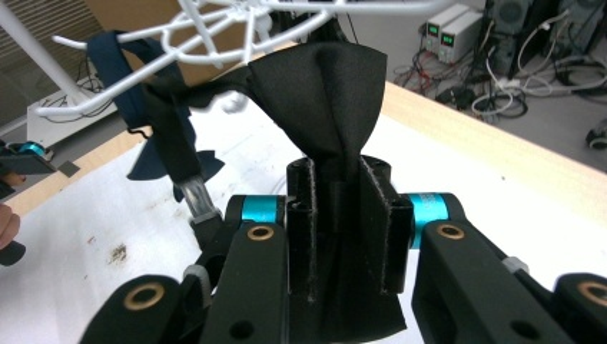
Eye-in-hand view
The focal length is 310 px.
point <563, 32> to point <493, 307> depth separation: 1191mm
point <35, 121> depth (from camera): 1863mm
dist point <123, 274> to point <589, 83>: 1612mm
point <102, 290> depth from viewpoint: 311mm
